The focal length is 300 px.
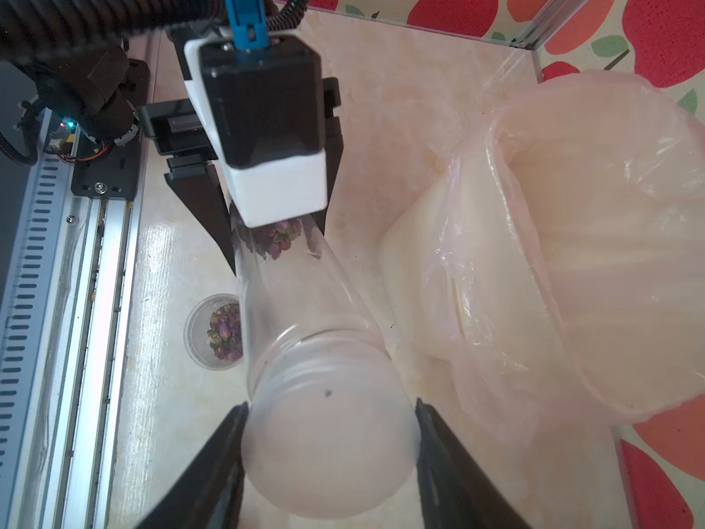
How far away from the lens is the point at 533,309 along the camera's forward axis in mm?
194

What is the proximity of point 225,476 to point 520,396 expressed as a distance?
21.4 cm

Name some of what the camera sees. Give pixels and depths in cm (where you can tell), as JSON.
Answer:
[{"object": "tea", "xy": [280, 236]}, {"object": "held jar", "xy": [302, 298]}, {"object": "lid", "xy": [329, 453], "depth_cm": 8.6}]

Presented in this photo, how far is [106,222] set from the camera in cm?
35.9

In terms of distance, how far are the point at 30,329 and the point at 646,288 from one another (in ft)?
2.13

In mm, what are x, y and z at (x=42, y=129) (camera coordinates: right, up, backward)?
(-399, 162, -344)

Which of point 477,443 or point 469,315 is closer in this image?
point 469,315

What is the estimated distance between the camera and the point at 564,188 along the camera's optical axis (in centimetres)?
31.1

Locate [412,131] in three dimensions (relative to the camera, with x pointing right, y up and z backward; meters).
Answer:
(0.102, 0.218, -0.520)

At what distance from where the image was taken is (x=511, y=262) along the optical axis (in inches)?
7.80

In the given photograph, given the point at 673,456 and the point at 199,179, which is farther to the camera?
the point at 673,456

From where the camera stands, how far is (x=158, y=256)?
1.213 ft

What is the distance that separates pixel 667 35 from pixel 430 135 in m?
0.37

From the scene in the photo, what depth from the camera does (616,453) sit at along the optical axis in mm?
507

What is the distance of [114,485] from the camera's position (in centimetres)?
31.6

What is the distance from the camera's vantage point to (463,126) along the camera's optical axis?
554 millimetres

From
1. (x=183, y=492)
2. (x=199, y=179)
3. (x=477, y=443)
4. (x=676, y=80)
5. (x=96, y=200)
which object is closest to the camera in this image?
(x=183, y=492)

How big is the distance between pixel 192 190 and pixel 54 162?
38.4 cm
